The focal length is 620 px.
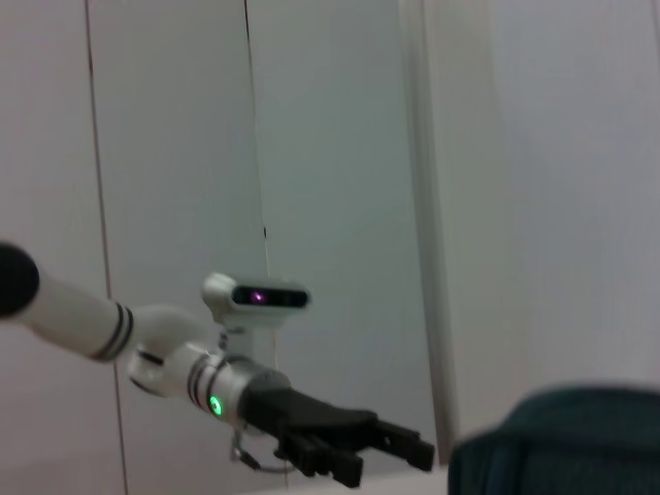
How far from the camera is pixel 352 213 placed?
1459 millimetres

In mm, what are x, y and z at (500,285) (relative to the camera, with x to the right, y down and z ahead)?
(286, 61, 1093)

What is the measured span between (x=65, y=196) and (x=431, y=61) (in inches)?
35.20

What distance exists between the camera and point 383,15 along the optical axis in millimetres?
1459

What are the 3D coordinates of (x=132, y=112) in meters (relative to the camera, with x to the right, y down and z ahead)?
(-0.485, -0.327, 1.495)

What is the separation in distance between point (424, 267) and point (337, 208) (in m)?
0.244

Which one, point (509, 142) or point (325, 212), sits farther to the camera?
point (325, 212)

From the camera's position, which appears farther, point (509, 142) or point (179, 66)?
point (179, 66)

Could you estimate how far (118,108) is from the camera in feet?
4.900

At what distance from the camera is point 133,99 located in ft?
4.905

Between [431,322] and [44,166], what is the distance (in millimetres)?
974

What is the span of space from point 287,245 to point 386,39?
532mm

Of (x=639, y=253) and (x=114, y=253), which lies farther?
(x=114, y=253)

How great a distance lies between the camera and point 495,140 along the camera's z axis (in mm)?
1067

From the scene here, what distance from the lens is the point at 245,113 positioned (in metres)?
1.491

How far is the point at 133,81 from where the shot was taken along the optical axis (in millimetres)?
1496

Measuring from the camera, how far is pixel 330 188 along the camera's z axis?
1.465 m

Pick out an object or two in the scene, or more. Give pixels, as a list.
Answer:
- blue bag [557, 442]
